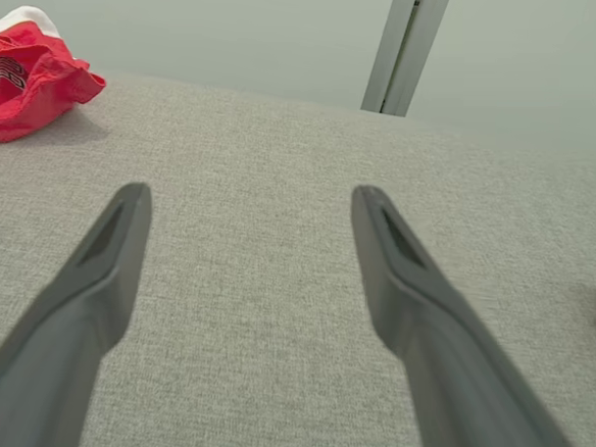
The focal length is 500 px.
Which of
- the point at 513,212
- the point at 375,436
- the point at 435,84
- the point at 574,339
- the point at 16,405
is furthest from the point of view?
the point at 435,84

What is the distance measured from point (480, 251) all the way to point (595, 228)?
0.372 feet

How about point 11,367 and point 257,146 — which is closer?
point 11,367

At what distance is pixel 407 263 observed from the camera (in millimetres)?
88

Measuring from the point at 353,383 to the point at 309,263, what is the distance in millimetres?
72

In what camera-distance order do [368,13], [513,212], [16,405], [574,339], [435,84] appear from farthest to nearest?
1. [435,84]
2. [368,13]
3. [513,212]
4. [574,339]
5. [16,405]

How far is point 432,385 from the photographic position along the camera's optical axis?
0.242ft

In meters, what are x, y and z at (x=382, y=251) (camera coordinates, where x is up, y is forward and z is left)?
(-0.005, 0.089, -0.014)

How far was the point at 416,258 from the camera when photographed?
9.0cm

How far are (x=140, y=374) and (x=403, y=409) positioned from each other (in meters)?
0.115

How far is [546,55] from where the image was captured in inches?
30.32

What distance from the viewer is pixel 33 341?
6.6 cm

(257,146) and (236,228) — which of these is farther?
(257,146)

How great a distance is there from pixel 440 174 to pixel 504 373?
340mm

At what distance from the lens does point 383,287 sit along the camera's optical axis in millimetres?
87

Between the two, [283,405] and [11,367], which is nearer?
[11,367]

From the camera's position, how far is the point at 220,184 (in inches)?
12.76

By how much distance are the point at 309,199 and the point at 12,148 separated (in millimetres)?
205

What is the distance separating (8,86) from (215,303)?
0.231 meters

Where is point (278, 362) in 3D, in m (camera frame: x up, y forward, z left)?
(-0.063, 0.233, 0.009)

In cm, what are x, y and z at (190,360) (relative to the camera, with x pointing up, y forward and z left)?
(-6.1, 22.3, 4.8)

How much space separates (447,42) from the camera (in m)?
0.753

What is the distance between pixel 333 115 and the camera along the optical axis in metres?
0.463
